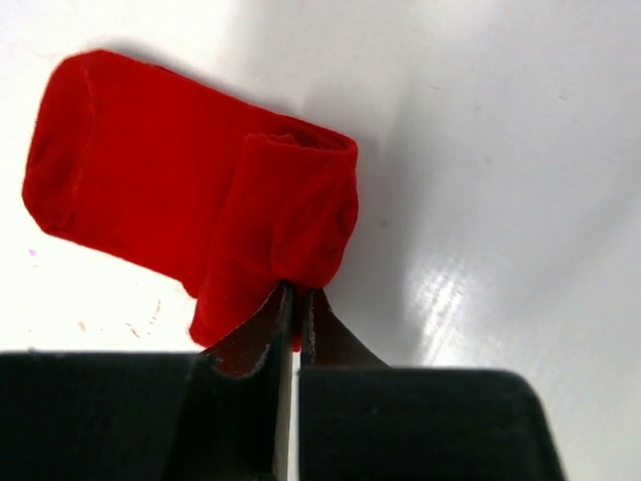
| more remote of the surface at column 330, row 214 and the surface at column 55, row 102 | the surface at column 55, row 102 |
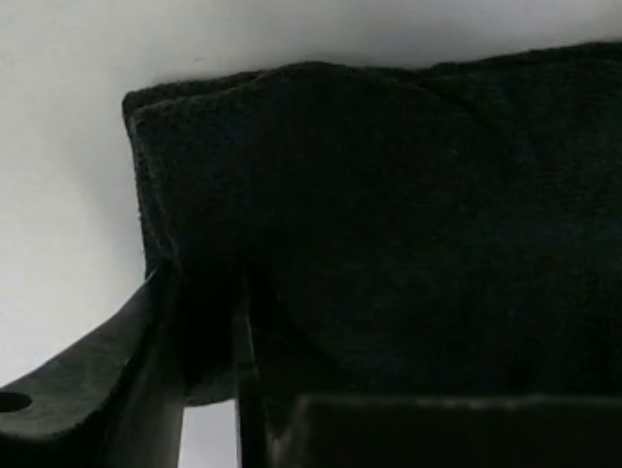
| more remote of the surface at column 418, row 375 and the surface at column 165, row 183 | the surface at column 418, row 375 |
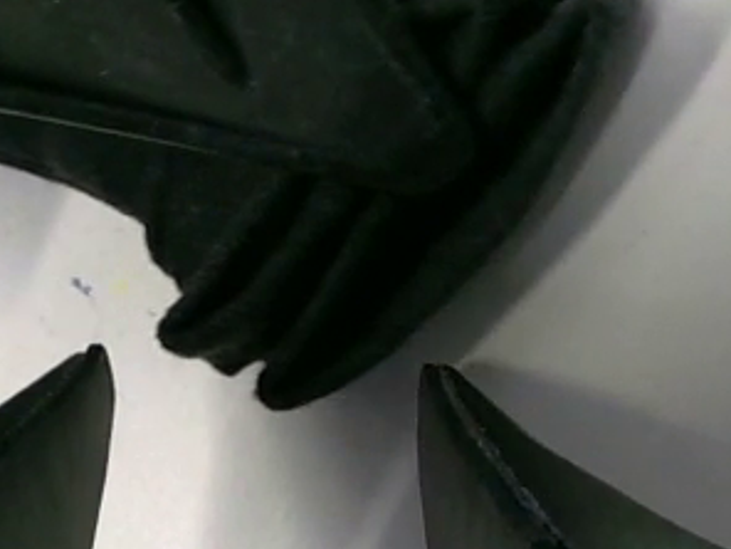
| more remote of the surface at column 349, row 468 and the surface at column 448, row 409 | the surface at column 349, row 468 |
